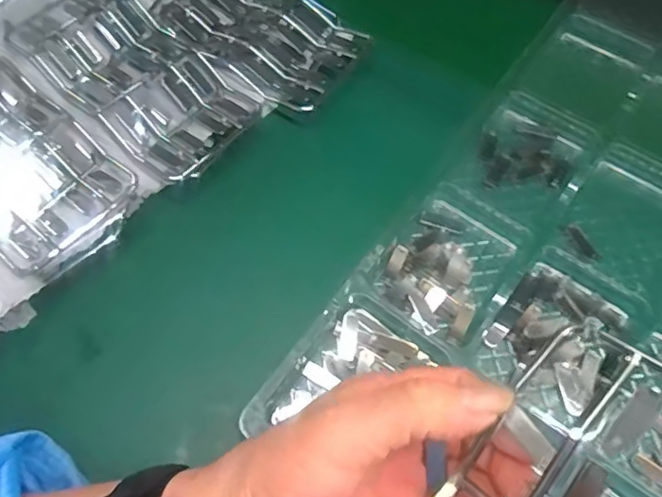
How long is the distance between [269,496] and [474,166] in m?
0.27

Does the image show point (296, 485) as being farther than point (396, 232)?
No

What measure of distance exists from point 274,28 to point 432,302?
0.23 m

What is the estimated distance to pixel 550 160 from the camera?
39.9 centimetres

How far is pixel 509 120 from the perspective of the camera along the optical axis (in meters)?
0.41

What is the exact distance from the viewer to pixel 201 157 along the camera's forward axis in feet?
1.18

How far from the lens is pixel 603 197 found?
0.39m

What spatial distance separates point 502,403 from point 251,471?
0.294ft

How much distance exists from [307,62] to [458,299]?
0.679 ft

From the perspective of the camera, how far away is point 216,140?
36.6cm

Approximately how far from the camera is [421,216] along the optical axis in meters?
0.37

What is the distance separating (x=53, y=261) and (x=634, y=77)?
417 mm

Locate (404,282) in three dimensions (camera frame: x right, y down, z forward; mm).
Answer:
(42, 19, 351)

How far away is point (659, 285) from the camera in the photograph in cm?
36.6

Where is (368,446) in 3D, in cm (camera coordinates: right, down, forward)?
(1.1, 6.5, 19.4)

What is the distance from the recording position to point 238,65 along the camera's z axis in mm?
407

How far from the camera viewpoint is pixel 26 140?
1.103 feet

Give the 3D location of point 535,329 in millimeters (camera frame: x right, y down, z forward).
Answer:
(115, 45, 344)

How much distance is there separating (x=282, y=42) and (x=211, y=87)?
0.07 m
